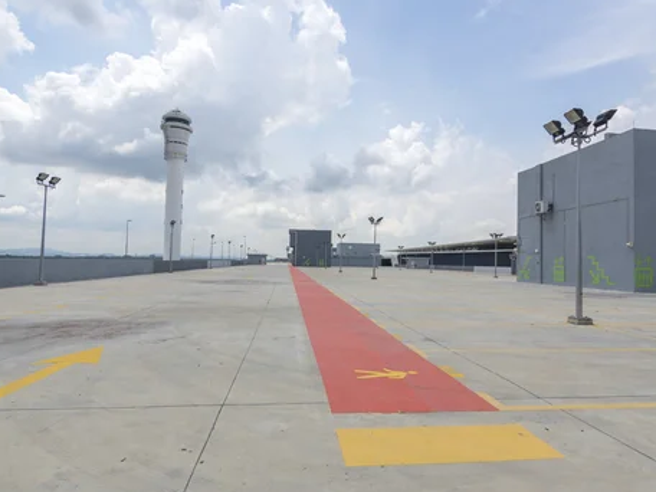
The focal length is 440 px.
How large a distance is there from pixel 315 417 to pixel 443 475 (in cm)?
184

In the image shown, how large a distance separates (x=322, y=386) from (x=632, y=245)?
92.2ft

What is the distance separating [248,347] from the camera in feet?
30.9

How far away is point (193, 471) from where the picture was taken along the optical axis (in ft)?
12.8

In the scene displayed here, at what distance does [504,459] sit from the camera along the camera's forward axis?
13.7 feet

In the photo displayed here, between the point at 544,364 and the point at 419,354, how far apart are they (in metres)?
2.30

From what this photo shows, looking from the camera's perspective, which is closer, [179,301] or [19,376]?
[19,376]

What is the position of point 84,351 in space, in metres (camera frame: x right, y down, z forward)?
(-4.78, 2.08, 8.85)

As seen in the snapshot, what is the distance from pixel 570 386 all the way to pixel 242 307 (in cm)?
1266

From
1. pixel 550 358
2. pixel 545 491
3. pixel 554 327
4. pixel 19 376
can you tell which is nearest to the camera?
pixel 545 491

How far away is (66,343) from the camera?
32.0 ft

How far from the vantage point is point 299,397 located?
607 centimetres

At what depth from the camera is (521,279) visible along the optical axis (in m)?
40.2

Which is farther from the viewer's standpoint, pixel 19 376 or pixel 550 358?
pixel 550 358

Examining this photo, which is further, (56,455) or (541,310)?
(541,310)

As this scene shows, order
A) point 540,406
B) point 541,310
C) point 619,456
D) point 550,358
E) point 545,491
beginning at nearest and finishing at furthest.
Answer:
point 545,491 < point 619,456 < point 540,406 < point 550,358 < point 541,310

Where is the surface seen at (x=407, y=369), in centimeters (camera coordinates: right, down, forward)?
(139, 214, 767)

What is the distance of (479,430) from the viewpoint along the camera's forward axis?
4885mm

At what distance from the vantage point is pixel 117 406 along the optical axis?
5.66m

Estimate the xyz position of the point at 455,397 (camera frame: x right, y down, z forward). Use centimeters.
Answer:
(176, 210, 607)

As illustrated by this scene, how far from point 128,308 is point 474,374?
12990mm

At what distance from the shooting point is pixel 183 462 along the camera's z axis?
4074 millimetres

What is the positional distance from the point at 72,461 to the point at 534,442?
4504 mm
